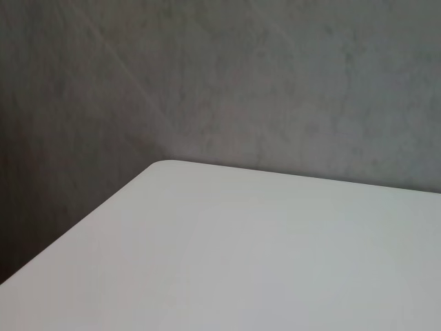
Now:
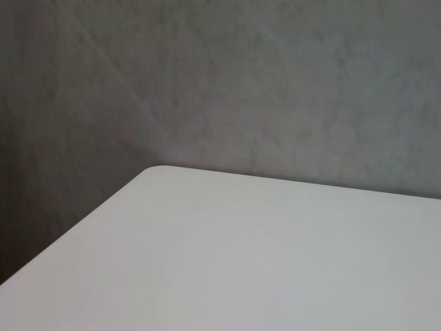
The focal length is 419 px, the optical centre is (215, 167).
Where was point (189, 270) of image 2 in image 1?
[198, 263]
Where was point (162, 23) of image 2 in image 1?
[170, 17]
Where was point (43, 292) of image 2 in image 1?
[55, 283]
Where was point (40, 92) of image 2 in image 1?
[49, 86]
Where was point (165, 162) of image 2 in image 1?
[172, 156]
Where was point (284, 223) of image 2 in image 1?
[291, 217]
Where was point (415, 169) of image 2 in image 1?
[423, 165]
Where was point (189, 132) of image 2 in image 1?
[197, 126]
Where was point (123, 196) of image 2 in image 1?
[132, 190]
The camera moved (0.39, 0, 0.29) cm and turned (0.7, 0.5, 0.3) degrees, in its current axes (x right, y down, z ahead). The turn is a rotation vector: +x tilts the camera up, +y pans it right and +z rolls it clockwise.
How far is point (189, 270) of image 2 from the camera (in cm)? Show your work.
Same point in image 1: (198, 263)
Lens distortion: small
With the camera's turn undone = (198, 263) rotated by (-0.7, -0.5, -0.3) degrees = (195, 269)
Disparity in x = 195 - 189 = 6 px, too small to triangulate
Estimated depth ~ 32.5 cm
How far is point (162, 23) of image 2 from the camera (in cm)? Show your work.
Same point in image 1: (170, 17)
Lens distortion: small
With the camera's turn undone = (170, 17) rotated by (-0.7, -0.5, -0.3) degrees = (166, 23)
Disparity in x = 166 - 162 = 4 px, too small to triangulate
Estimated depth ~ 48.9 cm
